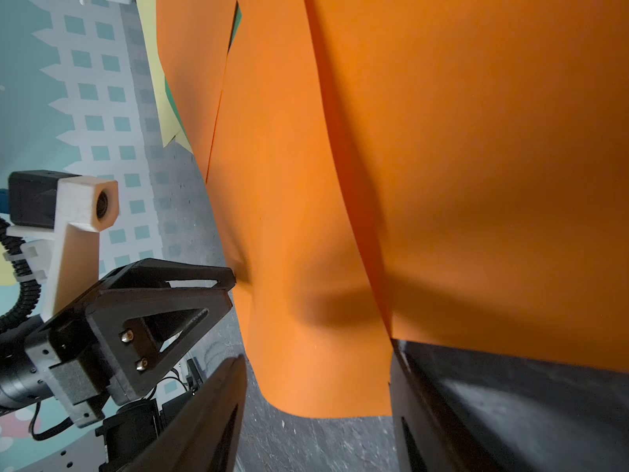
<question>Give me the depth of the spot at pixel x=387, y=414.</question>
<answer>The depth of the spot at pixel x=387, y=414 is 10.4 cm.</answer>
<question>For this image, is the camera closer to the spot at pixel x=201, y=413 or not, when compared with the spot at pixel x=288, y=326? Answer yes or no.</question>
<answer>Yes</answer>
<question>Tell me the distance from the camera to the spot at pixel x=124, y=131.</question>
<answer>The distance from the camera to the spot at pixel x=124, y=131 is 61.1 cm.</answer>
<question>What distance is there between the spot at pixel x=342, y=260 and the spot at pixel x=124, y=131?</question>
<answer>The direct distance between the spot at pixel x=342, y=260 and the spot at pixel x=124, y=131 works out to 72.1 cm.</answer>
<question>What's the depth to the spot at pixel x=482, y=225?</question>
<answer>The spot at pixel x=482, y=225 lies at roughly 6.7 cm from the camera.</answer>
